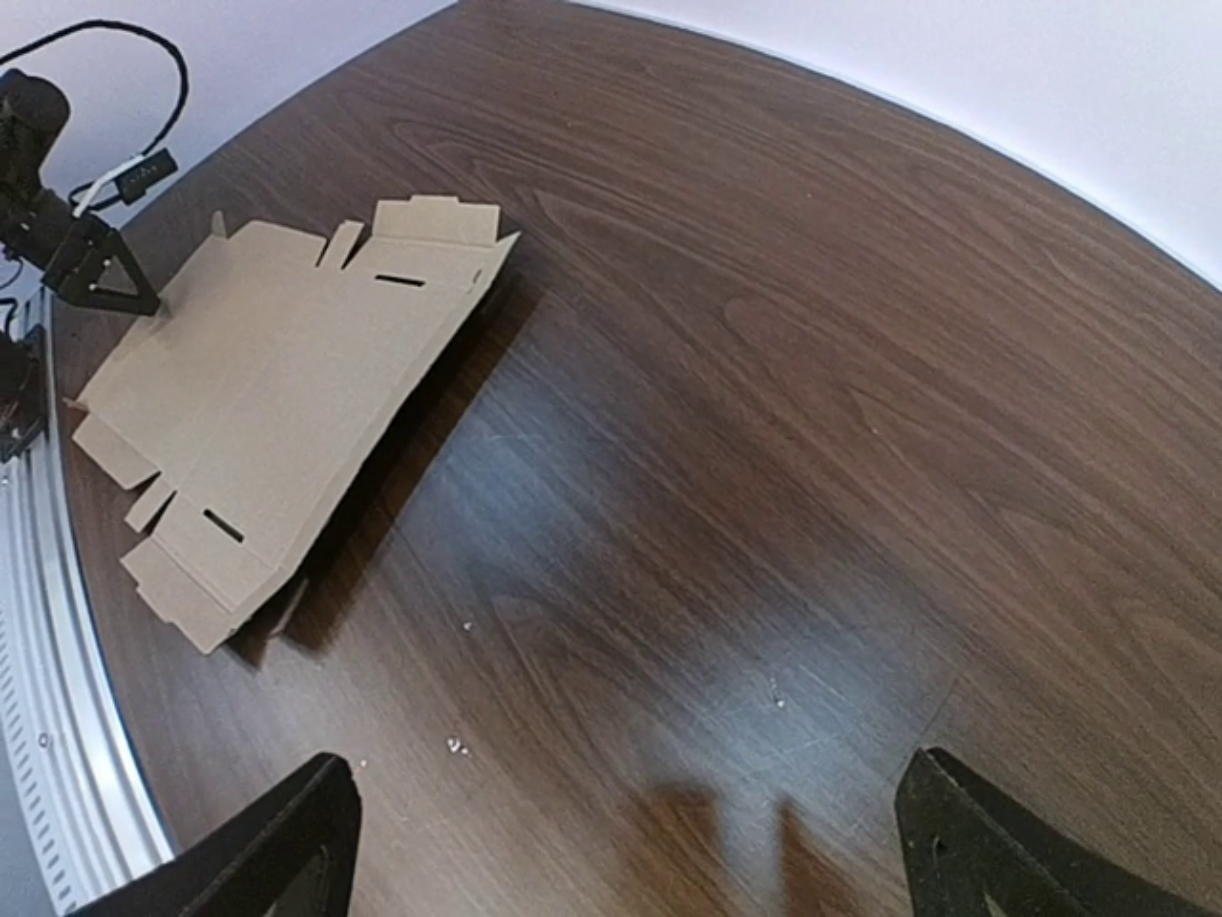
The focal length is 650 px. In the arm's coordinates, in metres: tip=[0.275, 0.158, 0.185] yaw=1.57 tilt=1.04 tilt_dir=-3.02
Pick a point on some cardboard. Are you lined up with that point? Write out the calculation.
Cardboard: pixel (243, 402)
Going straight down, the gripper lands at: (713, 830)
Error right in the picture ≈ -0.281 m
Error up in the picture ≈ 0.239 m
Picture right, in the arm's axes = (cos(yaw), sin(yaw)) = (cos(1.57), sin(1.57)) = (0.001, 1.000)
Picture up, in the arm's axes = (-sin(yaw), cos(yaw)) = (-1.000, 0.001)
Move = error right · picture right + error up · picture up = -0.281 · (0.001, 1.000) + 0.239 · (-1.000, 0.001) = (-0.239, -0.281) m
New position = tip + move = (0.275, 0.158) + (-0.239, -0.281) = (0.036, -0.123) m
Distance to move = √((-0.239)² + (-0.281)²) = 0.369 m
Lined up (within 0.02 m)? 0.369 ≥ 0.02, so no
